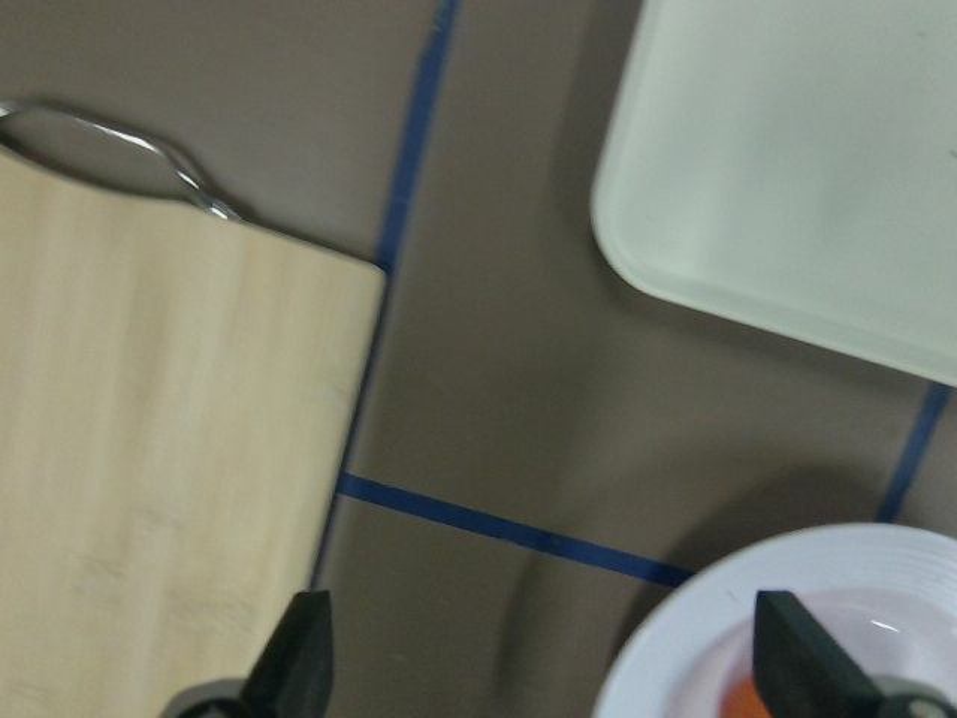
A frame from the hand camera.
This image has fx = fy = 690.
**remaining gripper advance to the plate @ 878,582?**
Something like 11.8 cm.

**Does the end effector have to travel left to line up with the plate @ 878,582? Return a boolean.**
False

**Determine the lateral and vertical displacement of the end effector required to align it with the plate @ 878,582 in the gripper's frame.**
It's 14.8 cm to the right and 4.6 cm down.

